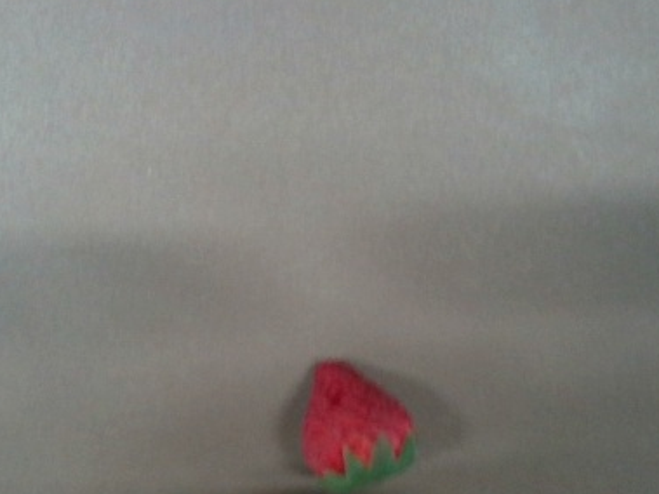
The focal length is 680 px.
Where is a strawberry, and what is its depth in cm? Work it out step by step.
Position in the image: (355, 430)
Edge pixels: (358, 369), (358, 487)
Span in pixels = 487 - 369 = 118 px
Actual span ≈ 3.3 cm
Depth = focal length · actual span / span in pixels = 680 · 3.3 / 118 = 19.0 cm
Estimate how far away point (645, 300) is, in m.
0.190
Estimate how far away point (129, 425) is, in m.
0.202
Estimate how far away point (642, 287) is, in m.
0.189
